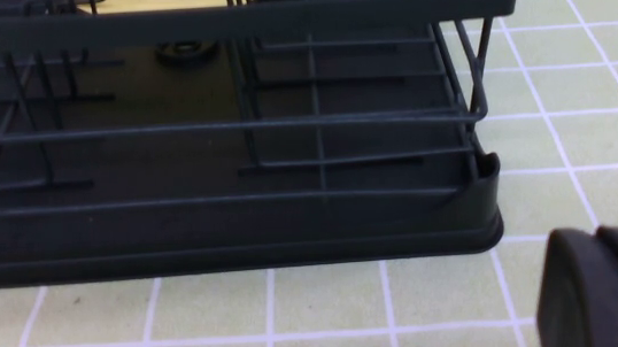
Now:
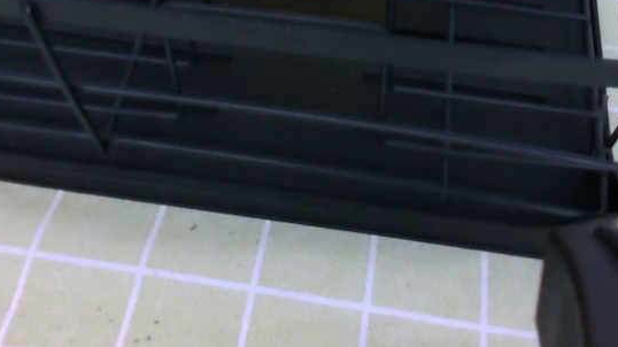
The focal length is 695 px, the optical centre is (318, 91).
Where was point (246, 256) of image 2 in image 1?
[137, 316]
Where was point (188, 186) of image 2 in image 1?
[66, 253]
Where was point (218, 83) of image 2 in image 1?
[92, 157]
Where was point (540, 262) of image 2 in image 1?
[436, 258]
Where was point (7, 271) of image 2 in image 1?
out of view
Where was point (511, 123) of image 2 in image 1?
[384, 139]
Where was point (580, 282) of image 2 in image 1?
on the gripper
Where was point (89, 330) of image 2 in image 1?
out of view
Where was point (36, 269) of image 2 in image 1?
out of view
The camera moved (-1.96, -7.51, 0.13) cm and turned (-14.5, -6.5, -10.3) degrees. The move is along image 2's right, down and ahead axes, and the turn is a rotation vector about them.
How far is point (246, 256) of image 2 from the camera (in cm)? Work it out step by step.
In image 1: (137, 316)
Lens distortion: small
Without the rotation = (137, 316) rotated by (14.5, 6.5, 10.3) degrees = (205, 104)
Parallax in y = 104 - 256 = -152 px
Pixels from centre = 104 - 91 = 13 px
Depth = (focal length * move down - pixels from centre * move ahead) / parallax = (695 * (-7.51) - 13 * 0.13) / (-152) = (-5219.45 - 1.69) / (-152) = -5221.14 / (-152) = 34.3 cm
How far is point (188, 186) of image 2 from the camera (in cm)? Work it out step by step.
In image 1: (66, 253)
Lens distortion: small
Without the rotation = (66, 253) rotated by (14.5, 6.5, 10.3) degrees = (148, 35)
Parallax in y = 35 - 186 = -151 px
Pixels from centre = 35 - 91 = -56 px
Depth = (focal length * move down - pixels from centre * move ahead) / parallax = (695 * (-7.51) - (-56) * 0.13) / (-151) = (-5219.45 - (-7.28)) / (-151) = -5212.17 / (-151) = 34.5 cm
